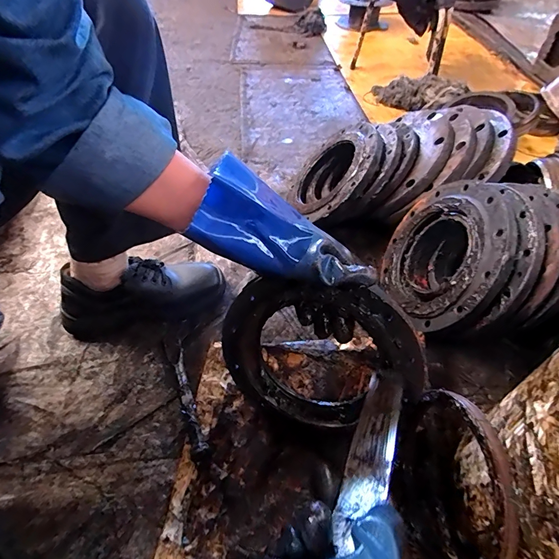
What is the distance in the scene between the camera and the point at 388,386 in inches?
15.25

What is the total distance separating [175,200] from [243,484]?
344mm

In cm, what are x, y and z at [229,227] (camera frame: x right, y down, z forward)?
(-4.7, -4.9, 34.8)

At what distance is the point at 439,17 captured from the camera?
1.067 metres

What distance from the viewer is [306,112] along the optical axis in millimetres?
1135

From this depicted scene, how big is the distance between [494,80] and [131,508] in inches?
64.96

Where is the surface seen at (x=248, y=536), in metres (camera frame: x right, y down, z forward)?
(-0.035, 0.289, 0.416)

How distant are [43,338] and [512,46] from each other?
1.779 metres

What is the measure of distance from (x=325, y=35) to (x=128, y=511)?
5.927 feet

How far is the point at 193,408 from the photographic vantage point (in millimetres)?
516

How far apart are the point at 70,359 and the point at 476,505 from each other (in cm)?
57.1

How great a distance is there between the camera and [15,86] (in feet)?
0.771

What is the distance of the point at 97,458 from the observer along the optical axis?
0.485m

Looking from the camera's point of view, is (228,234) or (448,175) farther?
(448,175)

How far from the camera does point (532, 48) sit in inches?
53.00

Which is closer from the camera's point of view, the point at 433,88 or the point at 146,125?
the point at 146,125

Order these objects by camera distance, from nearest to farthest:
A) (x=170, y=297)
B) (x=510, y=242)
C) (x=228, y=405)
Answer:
(x=510, y=242) < (x=228, y=405) < (x=170, y=297)

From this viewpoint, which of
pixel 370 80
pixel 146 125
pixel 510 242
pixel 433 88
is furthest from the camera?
pixel 370 80

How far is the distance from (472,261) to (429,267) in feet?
0.417

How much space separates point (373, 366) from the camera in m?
0.531

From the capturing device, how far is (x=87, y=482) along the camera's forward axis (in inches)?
18.46

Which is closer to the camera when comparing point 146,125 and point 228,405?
point 146,125

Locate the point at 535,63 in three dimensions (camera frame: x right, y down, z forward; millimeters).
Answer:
(853, -719, 1233)
